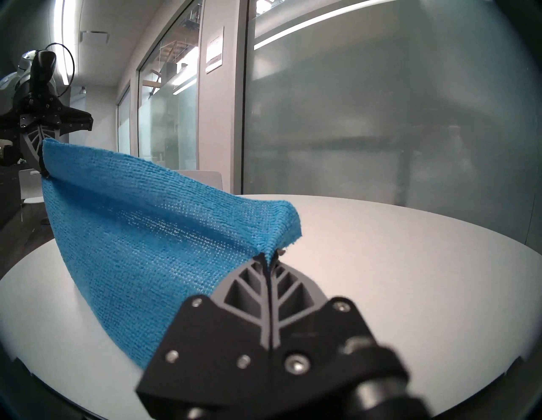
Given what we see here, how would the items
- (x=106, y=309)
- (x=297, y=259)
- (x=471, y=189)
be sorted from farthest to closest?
(x=471, y=189) > (x=297, y=259) > (x=106, y=309)

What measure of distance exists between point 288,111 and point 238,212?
1.017 metres

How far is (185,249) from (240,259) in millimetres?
34

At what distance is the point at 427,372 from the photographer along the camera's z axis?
102 mm

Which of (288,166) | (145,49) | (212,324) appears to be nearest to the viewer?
(212,324)

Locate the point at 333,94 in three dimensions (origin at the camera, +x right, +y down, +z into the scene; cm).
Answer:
(27.7, -47.3, 84.1)

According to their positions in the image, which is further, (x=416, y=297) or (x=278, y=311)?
(x=416, y=297)

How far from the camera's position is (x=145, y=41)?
8.859 feet

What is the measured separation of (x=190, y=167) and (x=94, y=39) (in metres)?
3.461

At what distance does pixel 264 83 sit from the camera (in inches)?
43.43

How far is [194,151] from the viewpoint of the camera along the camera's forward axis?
71.27 inches

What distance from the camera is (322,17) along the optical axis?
31.75 inches

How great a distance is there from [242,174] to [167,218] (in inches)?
48.89

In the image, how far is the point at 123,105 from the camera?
4337 millimetres

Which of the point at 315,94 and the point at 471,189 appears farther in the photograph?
the point at 315,94

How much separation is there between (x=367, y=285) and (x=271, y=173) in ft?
3.264

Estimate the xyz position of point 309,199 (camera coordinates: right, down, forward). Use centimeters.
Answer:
(13.7, -1.9, 68.1)

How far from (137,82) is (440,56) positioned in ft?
14.549

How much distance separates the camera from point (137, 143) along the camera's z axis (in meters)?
3.599

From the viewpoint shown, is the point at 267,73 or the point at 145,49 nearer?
the point at 267,73

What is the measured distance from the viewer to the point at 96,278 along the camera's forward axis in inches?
4.57

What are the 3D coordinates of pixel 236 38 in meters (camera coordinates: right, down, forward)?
(-0.190, -1.005, 1.126)

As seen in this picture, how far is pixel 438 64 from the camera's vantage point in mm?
537
